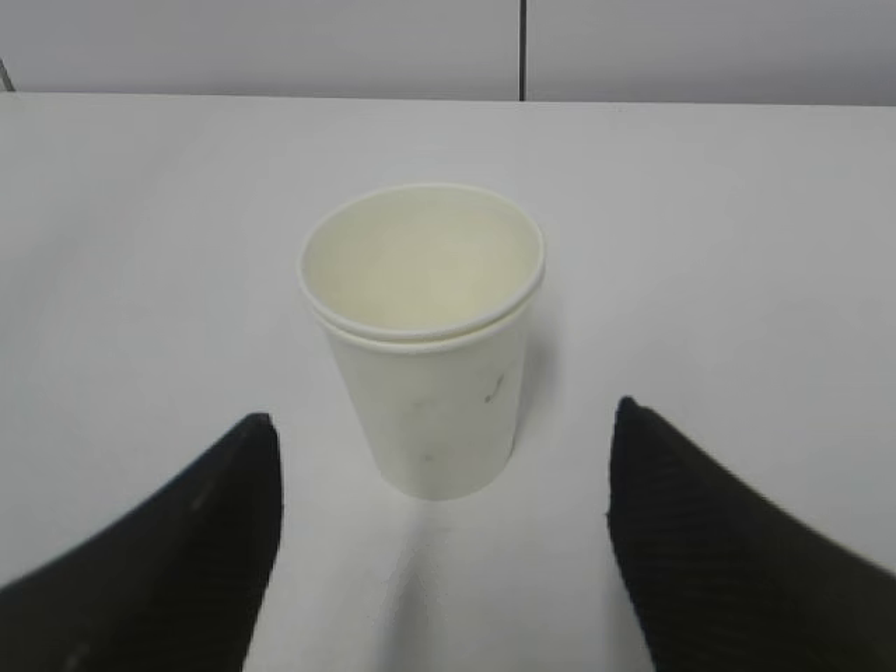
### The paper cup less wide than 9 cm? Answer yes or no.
Yes.

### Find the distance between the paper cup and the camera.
23.8 cm.

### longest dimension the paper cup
10.2 cm.

